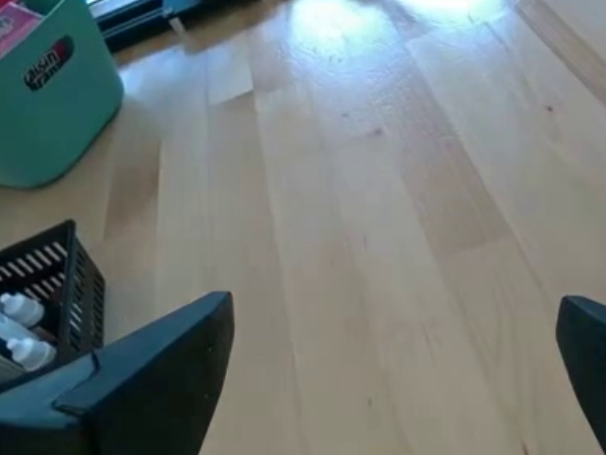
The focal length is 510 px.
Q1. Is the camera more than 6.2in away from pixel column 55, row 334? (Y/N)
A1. Y

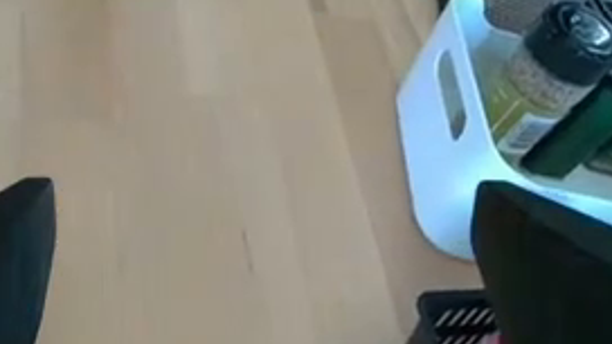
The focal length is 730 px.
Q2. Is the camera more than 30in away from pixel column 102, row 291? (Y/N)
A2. N

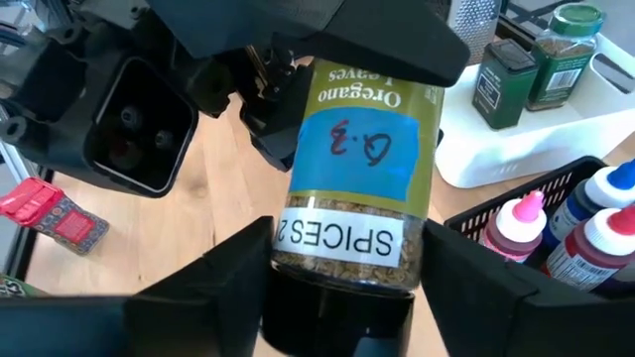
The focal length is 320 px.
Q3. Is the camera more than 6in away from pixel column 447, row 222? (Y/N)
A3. Y

